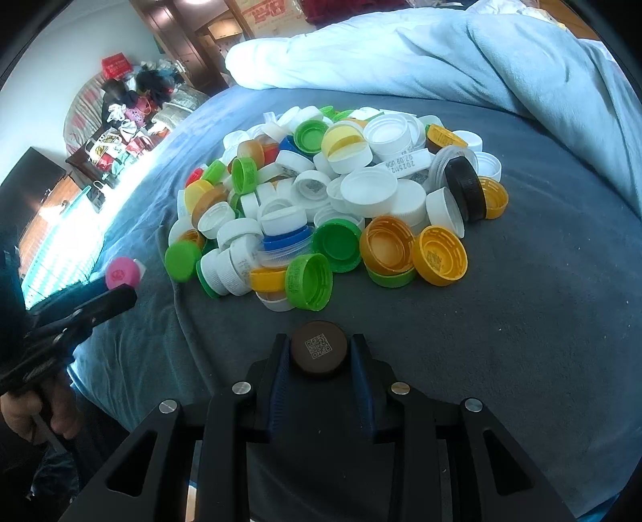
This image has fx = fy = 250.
Query: In the actual world, the surface at <427, 467> is how far from the surface at <339, 473> in mm?
Result: 61 millimetres
Query: Tell me the distance from the viewpoint to the surface at <307, 267>. (in mm)
Result: 121 millimetres
Query: which is nearer, the surface at <339, 473> or the surface at <427, 467>
Result: the surface at <427, 467>
Query: Tell me the distance between the camera and the surface at <384, 219>. (in mm)
Result: 119 millimetres
Query: Which is the far one, the surface at <474, 182> or the surface at <466, 443>?
Result: the surface at <474, 182>
Query: What's the depth to the surface at <402, 308> in mm?
Result: 115 millimetres
Query: Taking depth into account, what's the distance between the surface at <474, 182> and the surface at <466, 443> in mm?
Result: 121 millimetres
